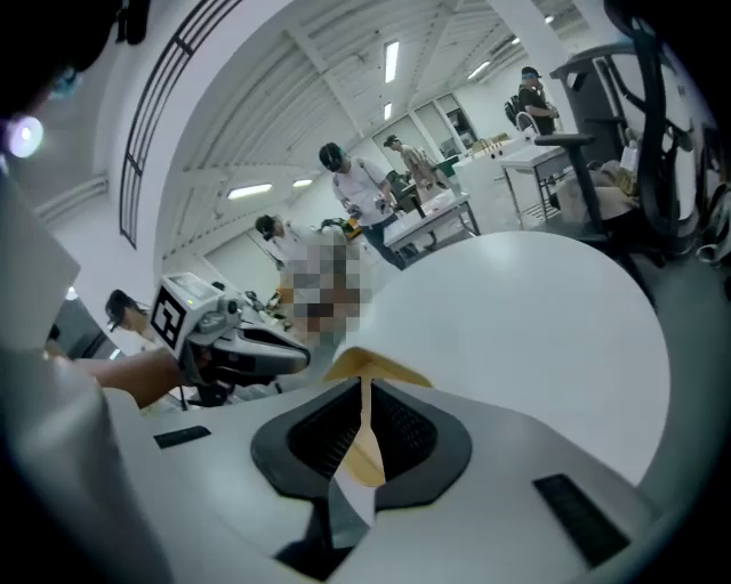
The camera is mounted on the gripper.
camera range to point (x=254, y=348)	17.0 cm
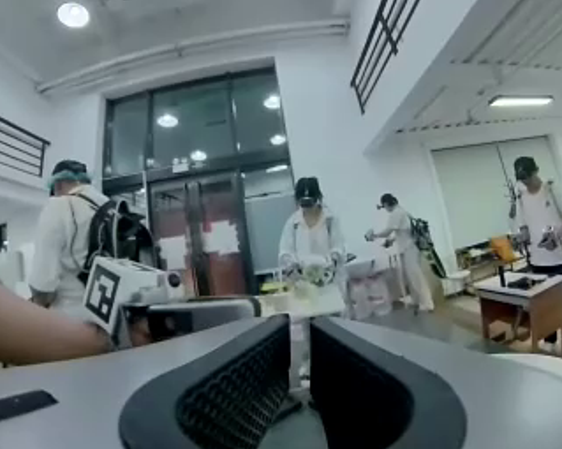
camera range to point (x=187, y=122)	440.5 cm
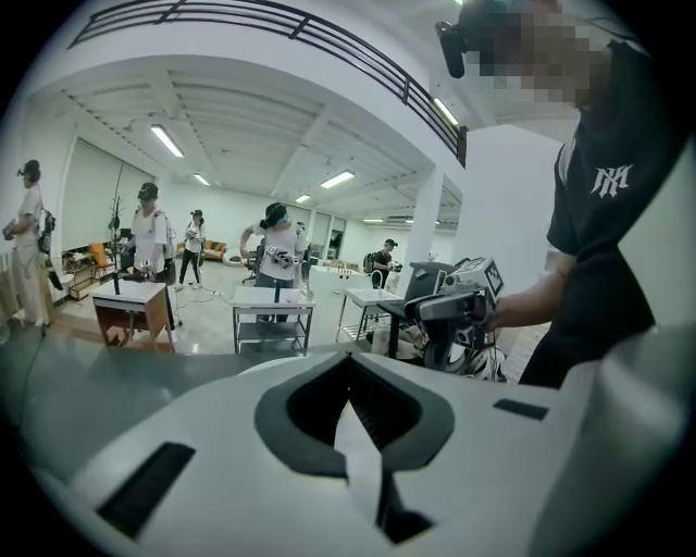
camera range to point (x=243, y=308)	113.5 cm
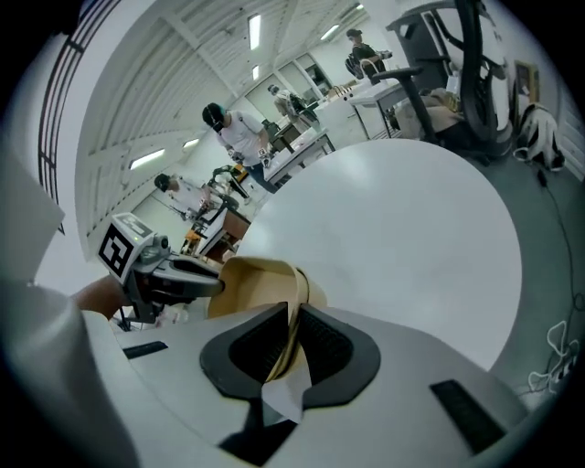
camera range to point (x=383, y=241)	15.0 cm
